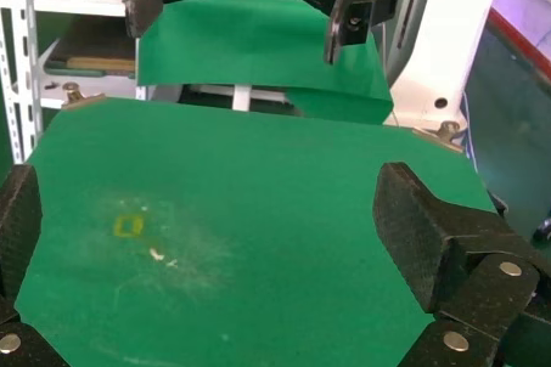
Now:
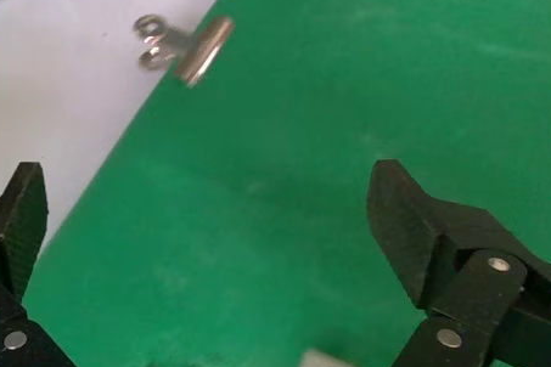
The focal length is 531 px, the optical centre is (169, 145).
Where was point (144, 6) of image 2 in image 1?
out of view
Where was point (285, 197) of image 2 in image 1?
out of view
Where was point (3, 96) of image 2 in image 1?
out of view
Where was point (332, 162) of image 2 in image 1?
out of view
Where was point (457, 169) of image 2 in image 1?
out of view
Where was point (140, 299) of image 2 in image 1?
out of view
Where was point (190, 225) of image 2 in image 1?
out of view
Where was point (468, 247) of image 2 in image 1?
on the gripper
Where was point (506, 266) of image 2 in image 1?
on the gripper
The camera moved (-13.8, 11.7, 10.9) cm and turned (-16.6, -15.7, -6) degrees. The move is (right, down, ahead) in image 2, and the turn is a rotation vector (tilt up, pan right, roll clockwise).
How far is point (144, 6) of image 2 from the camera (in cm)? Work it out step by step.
Same point in image 1: out of view, so can't triangulate
Estimated depth ≈ 59.2 cm
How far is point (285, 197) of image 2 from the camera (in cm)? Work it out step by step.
Same point in image 1: out of view, so can't triangulate
Estimated depth ≈ 30.6 cm
